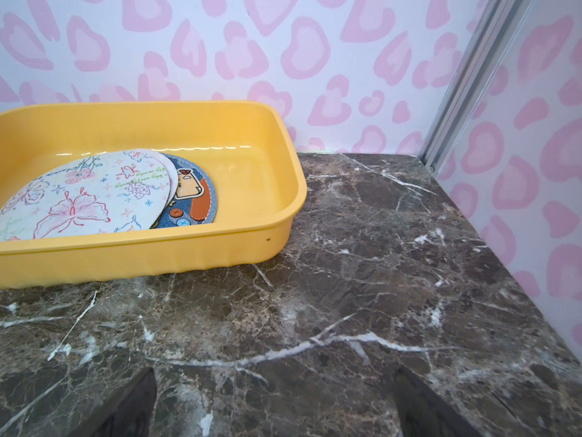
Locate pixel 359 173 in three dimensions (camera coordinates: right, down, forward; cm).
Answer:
(10.4, -6.5, 38.6)

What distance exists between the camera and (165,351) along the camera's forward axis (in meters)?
0.183

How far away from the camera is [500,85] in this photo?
36.1 centimetres

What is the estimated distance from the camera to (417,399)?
3.20 inches

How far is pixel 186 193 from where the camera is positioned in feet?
0.927

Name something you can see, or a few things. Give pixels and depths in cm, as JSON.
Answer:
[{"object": "butterfly coaster", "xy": [85, 197], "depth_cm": 25.2}, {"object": "marble table", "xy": [379, 303], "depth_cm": 23.4}, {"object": "yellow box", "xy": [115, 250], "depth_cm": 17.4}, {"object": "blue-rimmed coaster", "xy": [193, 201], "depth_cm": 27.8}]

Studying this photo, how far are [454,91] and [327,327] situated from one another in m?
0.401

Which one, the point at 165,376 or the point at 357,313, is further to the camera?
the point at 357,313

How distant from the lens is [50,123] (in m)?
0.306

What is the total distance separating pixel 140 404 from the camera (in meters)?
0.078

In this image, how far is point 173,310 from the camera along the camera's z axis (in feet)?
0.676

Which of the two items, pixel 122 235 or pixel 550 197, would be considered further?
pixel 550 197

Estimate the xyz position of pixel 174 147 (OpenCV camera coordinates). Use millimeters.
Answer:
(-179, -101, 361)

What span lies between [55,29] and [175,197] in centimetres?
29.6

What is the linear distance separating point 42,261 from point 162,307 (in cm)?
9.2

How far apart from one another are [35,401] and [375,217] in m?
0.344

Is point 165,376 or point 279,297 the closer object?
point 165,376

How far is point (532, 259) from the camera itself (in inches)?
12.56
